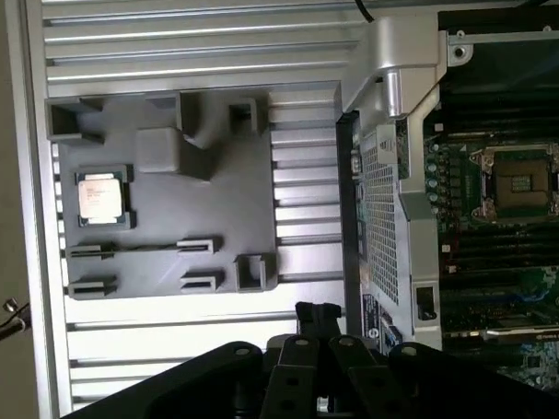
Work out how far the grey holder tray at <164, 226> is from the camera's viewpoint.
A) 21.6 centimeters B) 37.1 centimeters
B)
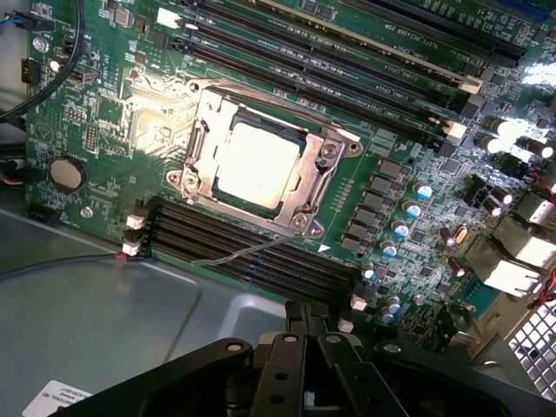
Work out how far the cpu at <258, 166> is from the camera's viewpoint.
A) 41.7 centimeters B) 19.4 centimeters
B)
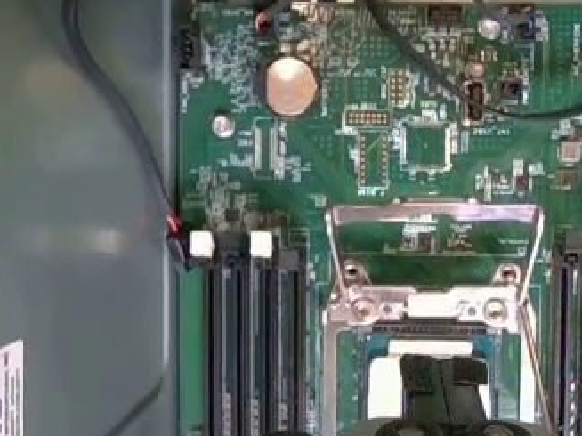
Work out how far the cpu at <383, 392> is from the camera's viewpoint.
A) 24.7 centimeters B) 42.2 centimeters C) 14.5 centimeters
A)
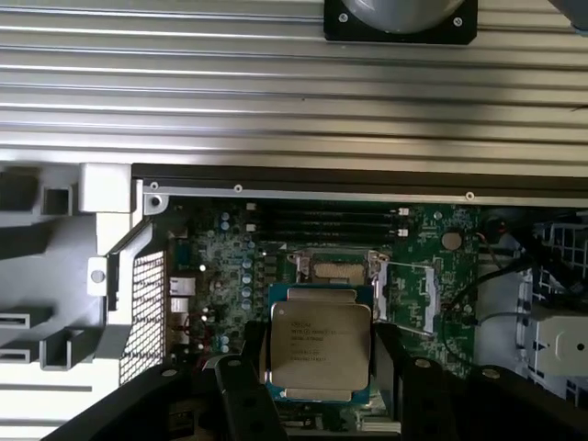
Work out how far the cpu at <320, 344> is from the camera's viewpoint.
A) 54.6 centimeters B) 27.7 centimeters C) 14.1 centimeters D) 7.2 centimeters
C)
